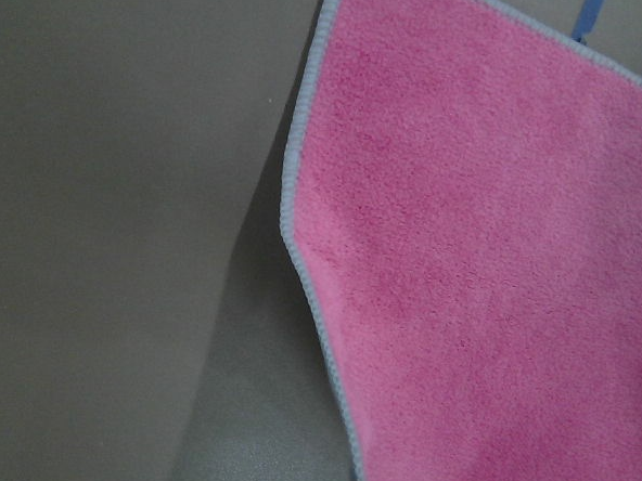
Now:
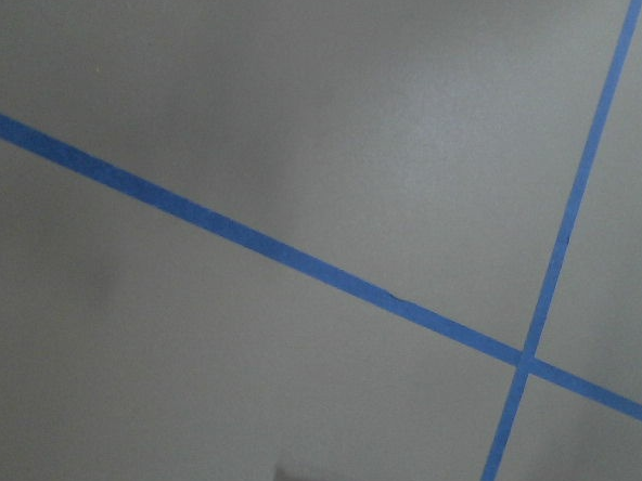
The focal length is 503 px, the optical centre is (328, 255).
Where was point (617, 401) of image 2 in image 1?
out of view
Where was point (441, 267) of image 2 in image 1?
out of view
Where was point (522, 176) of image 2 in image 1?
out of view
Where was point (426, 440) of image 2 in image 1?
out of view
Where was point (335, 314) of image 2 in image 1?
out of view
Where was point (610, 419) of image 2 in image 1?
out of view
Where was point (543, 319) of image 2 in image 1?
out of view
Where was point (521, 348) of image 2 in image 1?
out of view
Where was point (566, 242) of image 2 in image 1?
out of view
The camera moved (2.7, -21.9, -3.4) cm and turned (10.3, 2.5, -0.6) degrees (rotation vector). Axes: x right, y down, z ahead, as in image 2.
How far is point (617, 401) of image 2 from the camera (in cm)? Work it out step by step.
Match in image 1: out of view, so can't triangulate
Estimated depth ≈ 33.1 cm
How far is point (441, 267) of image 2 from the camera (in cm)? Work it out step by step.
Match in image 1: out of view, so can't triangulate
Estimated depth ≈ 29.1 cm
